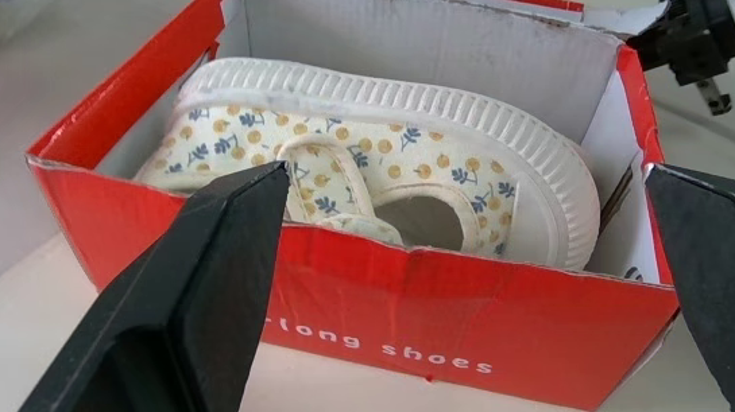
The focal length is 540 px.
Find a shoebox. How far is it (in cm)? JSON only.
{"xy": [554, 335], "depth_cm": 16.2}
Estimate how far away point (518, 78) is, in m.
0.263
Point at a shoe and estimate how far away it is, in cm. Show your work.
Position in the image: (459, 170)
Edges: (168, 124), (597, 195)
Size in the image = √((597 − 168)² + (195 − 124)²) = 435 px
Actual size ≈ 16.6 cm
Distance from the camera = focal length × actual size ÷ size in the image = 540 × 16.6 ÷ 435 = 20.6 cm
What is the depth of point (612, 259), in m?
0.213
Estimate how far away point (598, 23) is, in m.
0.253
